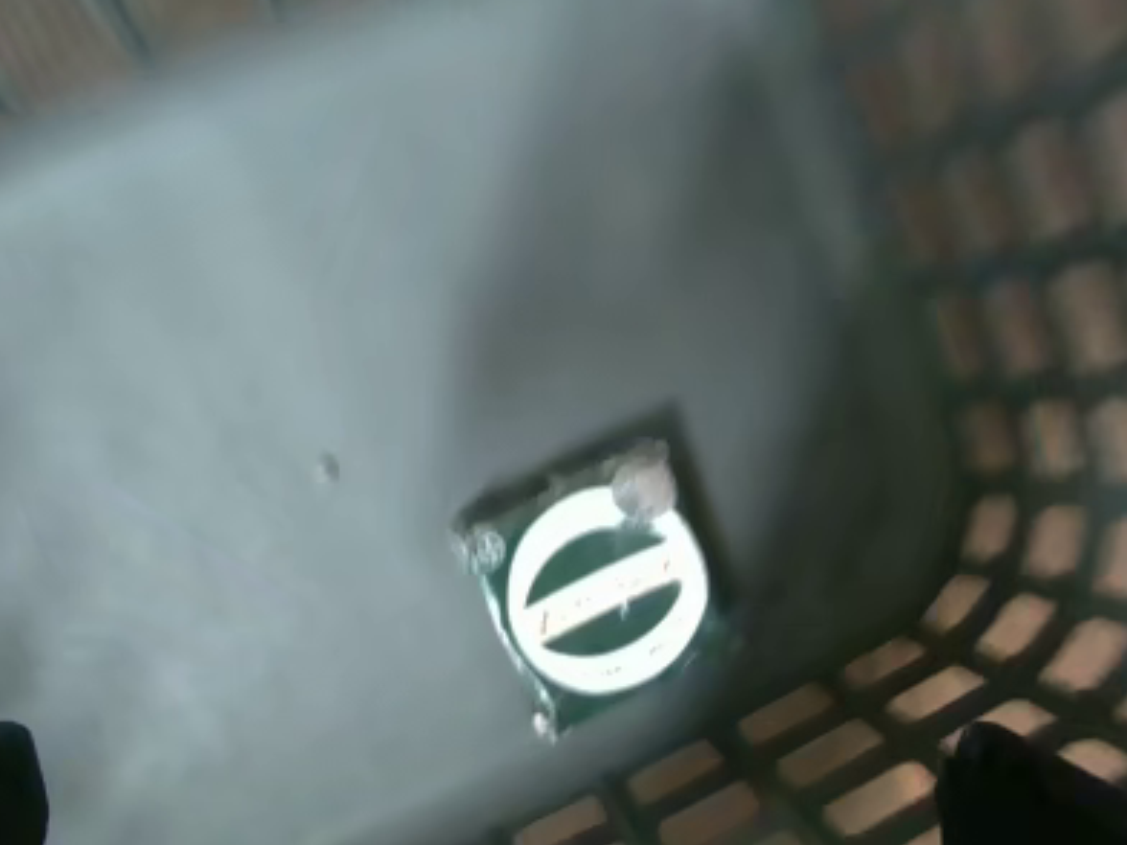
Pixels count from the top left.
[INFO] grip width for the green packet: 6.6 cm
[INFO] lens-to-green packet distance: 27.0 cm
